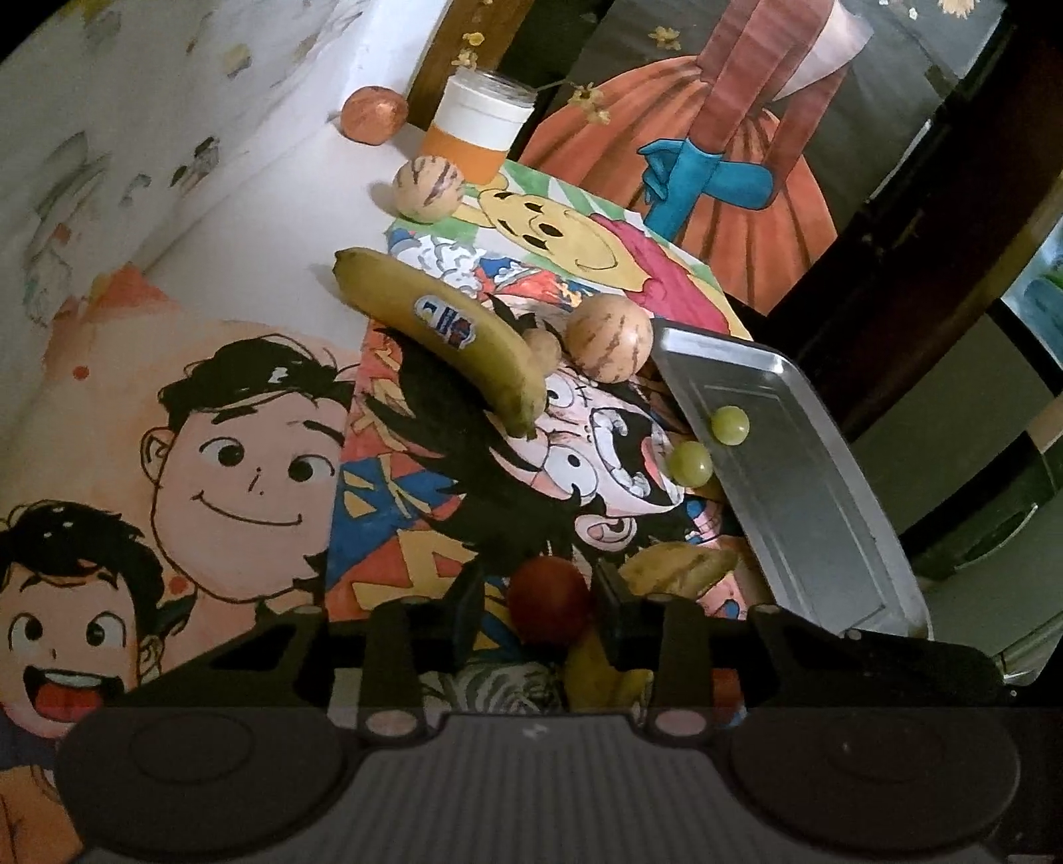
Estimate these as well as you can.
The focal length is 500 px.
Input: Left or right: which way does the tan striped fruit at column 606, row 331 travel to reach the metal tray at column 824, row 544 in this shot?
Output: right
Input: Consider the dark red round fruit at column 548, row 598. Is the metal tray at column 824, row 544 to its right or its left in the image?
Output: right
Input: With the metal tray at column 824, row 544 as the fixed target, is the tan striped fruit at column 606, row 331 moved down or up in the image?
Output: down
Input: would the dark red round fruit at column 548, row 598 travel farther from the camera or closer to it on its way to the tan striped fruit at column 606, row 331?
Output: farther
